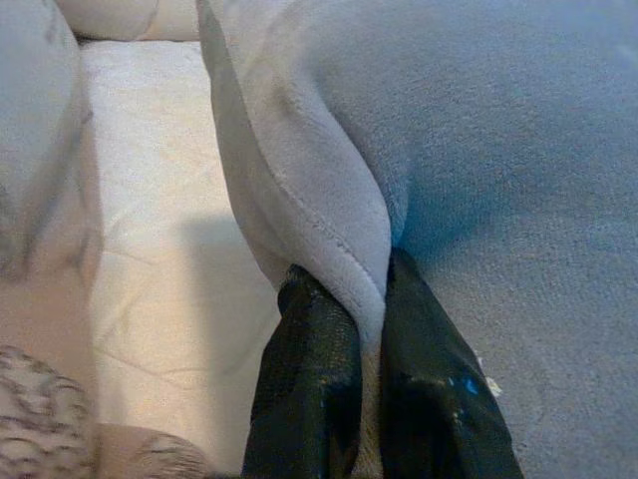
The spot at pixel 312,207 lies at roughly 7.6 centimeters from the camera.
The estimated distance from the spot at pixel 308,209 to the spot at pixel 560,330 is 5.8 centimeters.
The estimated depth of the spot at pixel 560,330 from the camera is 8.4 centimeters.
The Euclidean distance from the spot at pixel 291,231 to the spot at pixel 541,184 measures 5.6 centimeters.
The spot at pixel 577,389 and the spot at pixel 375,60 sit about 7.9 centimeters from each other.
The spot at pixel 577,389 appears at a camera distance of 7.9 centimeters.
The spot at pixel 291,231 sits 7.7 centimeters from the camera.
